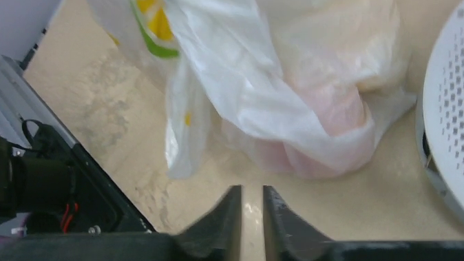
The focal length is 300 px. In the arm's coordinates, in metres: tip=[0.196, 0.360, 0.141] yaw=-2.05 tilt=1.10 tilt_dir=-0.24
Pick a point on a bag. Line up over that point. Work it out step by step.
Bag: pixel (288, 44)
Where the gripper would land: (315, 202)
Gap right in the image ≈ 0.019 m (measured in the arm's xy plane; from this camera angle, the point appears left of the landing spot)
Gap up in the image ≈ 0.081 m
Image right, in the arm's axes = (cos(yaw), sin(yaw)) = (cos(-2.05), sin(-2.05)) = (-0.461, -0.887)
Image up, in the arm's axes = (-sin(yaw), cos(yaw)) = (0.887, -0.461)
Move = gap right × image right + gap up × image up = 0.019 × (-0.461, -0.887) + 0.081 × (0.887, -0.461) = (0.063, -0.054) m
Goal = tip + move = (0.196, 0.360) + (0.063, -0.054) = (0.259, 0.306) m
Length of the move = √(0.063² + (-0.054)²) = 0.083 m
Lined up to begin with (within 0.02 m)? 0.083 ≥ 0.02, so no
